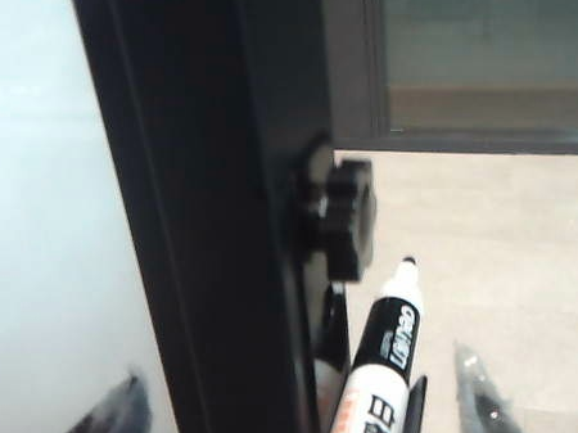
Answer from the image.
You're trying to reach the pen seen at (382, 377). Move left or right?
Options: right | left
-> right
How far does the hand need to go straight ahead to be even with the pen seen at (382, 377)?
Options: 0.5in | 1.1in | 5.1in | 2.4in
-> 1.1in
